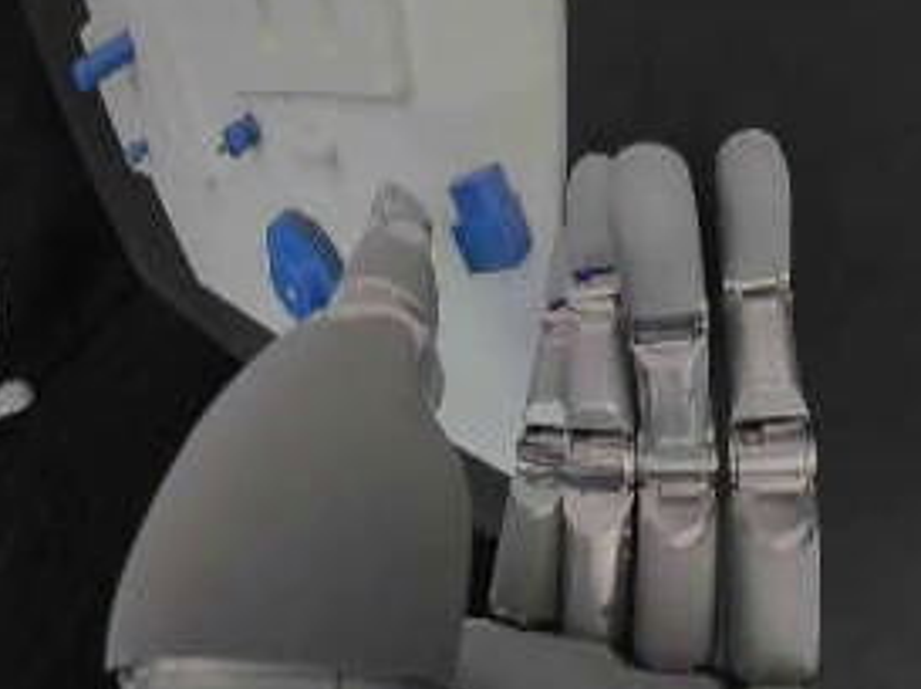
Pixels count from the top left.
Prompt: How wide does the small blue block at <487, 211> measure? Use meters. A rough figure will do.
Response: 0.02

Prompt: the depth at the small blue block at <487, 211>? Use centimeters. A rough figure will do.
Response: 14

